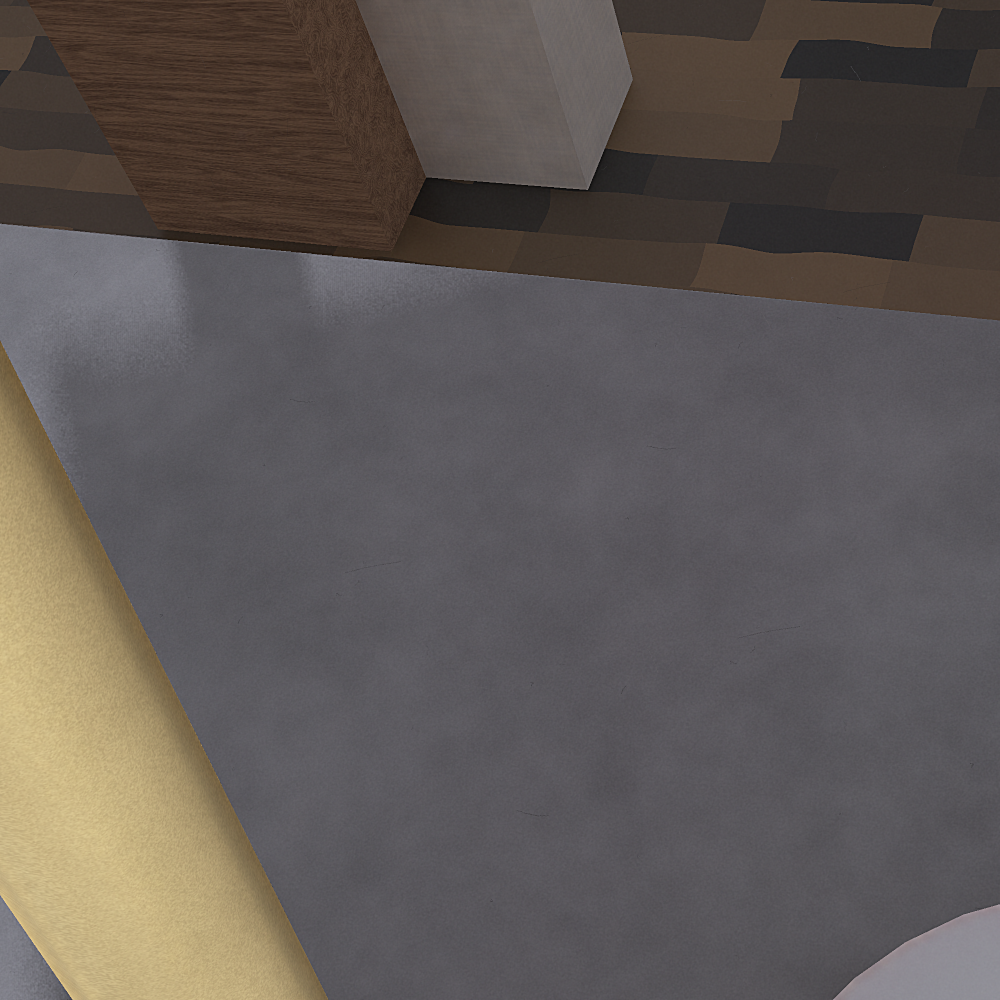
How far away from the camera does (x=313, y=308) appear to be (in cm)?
81.2

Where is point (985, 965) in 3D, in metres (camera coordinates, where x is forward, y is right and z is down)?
(0.569, 0.141, 0.135)

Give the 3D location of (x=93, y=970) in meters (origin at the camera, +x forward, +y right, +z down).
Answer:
(0.323, -0.067, 0.078)

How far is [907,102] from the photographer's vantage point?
6.616 ft

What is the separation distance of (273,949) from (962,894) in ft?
1.031

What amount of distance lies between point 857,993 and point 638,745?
0.121 m

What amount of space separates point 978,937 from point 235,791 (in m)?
0.261

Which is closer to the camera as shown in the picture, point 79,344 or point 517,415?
point 517,415

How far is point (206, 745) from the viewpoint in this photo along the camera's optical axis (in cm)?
70.0

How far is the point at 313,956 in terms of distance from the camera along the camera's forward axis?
642 millimetres

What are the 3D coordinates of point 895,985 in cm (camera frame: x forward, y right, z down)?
(56.9, 11.5, 14.1)

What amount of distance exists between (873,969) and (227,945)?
29.3cm

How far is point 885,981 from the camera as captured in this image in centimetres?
57.0

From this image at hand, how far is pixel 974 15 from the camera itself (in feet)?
6.772

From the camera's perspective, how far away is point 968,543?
0.669 meters

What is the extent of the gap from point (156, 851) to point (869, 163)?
5.820 feet

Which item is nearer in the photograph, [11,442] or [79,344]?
[11,442]

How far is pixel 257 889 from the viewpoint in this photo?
0.339m

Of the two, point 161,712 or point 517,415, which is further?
point 517,415

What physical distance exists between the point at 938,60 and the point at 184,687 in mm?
1535

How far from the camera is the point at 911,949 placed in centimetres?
57.2

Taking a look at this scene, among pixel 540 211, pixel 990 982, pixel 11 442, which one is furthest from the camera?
pixel 540 211

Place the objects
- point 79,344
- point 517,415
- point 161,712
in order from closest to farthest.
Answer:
point 161,712
point 517,415
point 79,344
